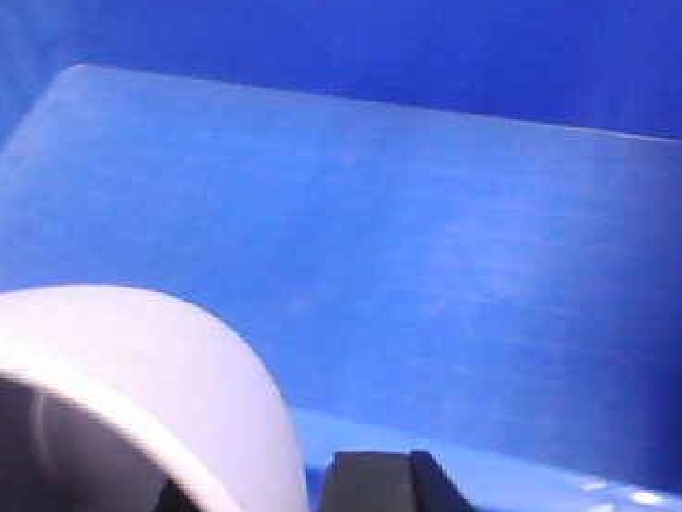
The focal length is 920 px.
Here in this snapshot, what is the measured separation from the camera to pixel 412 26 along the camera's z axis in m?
0.487

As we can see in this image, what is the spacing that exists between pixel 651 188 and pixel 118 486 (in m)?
0.374

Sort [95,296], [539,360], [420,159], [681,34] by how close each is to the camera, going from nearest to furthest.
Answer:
[95,296], [539,360], [681,34], [420,159]

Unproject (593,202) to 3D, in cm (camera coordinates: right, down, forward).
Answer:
(12.7, -2.7, 47.7)

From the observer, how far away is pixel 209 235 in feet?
1.560

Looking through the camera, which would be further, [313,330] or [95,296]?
[313,330]

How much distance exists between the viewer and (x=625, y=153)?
1.631 feet

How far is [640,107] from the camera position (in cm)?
49.0

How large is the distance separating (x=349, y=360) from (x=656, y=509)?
0.711ft

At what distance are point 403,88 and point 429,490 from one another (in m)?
0.451

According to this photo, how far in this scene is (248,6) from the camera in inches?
19.75

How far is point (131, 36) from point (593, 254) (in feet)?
0.946

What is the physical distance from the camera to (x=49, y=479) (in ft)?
0.558

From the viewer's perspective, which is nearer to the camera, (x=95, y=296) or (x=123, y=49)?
(x=95, y=296)

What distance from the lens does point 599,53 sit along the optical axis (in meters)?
0.473

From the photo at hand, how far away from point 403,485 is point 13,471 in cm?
10.2

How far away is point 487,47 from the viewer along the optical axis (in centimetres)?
48.6

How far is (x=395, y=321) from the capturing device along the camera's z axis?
0.424 metres

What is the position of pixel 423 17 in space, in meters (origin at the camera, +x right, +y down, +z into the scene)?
(0.042, -0.123, 0.481)

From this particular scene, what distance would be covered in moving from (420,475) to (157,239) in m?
0.405

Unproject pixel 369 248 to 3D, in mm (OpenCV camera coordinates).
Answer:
(14, -4, 462)

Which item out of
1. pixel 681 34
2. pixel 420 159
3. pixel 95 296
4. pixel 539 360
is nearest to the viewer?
pixel 95 296

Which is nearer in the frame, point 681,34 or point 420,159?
point 681,34
